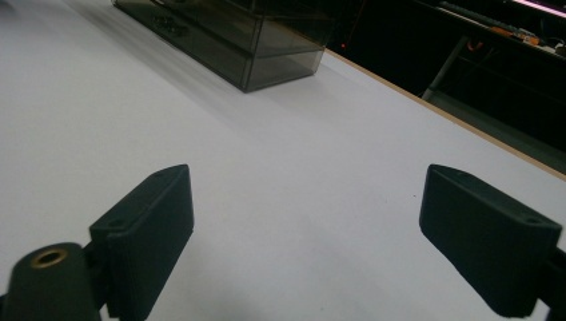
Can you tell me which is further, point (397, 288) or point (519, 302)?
point (397, 288)

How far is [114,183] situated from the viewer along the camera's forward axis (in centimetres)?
15.4

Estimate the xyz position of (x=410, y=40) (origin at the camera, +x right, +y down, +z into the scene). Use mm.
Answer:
(740, -691, 1669)

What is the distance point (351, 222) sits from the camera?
0.607 ft

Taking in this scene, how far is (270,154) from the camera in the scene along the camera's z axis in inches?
8.51

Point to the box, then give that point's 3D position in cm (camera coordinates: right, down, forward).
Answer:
[267, 40], at (-1.3, -10.8, 26.2)

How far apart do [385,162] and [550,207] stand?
180 millimetres

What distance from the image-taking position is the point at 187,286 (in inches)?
4.89

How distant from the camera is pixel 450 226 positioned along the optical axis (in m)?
0.09

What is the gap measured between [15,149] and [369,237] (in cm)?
20.5

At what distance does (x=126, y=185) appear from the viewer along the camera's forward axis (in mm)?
156

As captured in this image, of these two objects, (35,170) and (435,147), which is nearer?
(35,170)

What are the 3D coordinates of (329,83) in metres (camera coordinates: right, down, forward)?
(0.059, -0.098, 0.370)

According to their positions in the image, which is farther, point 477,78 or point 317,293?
point 477,78

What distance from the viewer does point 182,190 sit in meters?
0.08

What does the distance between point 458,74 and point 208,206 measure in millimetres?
1765

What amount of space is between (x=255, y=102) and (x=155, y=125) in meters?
0.10

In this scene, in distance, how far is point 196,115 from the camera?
0.23 metres
